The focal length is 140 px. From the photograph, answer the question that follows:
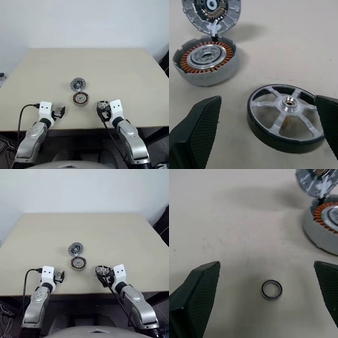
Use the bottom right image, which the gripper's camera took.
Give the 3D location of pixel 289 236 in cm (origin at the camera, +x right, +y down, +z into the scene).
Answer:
(4.4, -2.1, 16.9)

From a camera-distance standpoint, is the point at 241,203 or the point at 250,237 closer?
the point at 250,237

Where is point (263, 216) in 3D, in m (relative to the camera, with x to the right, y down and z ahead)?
(0.014, -0.052, 0.195)

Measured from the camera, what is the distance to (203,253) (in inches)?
5.95

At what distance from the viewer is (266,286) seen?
126 millimetres

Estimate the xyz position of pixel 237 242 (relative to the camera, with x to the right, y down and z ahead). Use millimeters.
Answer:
(-19, -12, 161)

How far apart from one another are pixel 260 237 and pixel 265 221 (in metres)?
0.03

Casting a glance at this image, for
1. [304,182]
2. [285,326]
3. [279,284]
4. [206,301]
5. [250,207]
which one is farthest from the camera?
[250,207]

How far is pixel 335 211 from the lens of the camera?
6.52 inches

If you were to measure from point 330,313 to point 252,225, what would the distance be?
5.21 inches

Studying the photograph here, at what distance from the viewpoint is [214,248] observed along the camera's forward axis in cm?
15.5

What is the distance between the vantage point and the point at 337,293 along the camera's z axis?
7.4 centimetres

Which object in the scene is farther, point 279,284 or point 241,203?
point 241,203

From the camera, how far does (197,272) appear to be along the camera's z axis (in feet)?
0.24

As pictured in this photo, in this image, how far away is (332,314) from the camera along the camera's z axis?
78 mm

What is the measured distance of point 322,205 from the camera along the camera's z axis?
180 mm

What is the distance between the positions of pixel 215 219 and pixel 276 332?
154 mm

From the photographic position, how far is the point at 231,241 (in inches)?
6.40

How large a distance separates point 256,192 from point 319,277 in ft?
0.63

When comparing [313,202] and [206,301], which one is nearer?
[206,301]

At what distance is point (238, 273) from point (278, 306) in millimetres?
47

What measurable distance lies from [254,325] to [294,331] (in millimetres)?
29

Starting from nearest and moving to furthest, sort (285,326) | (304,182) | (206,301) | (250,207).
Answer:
1. (206,301)
2. (285,326)
3. (304,182)
4. (250,207)
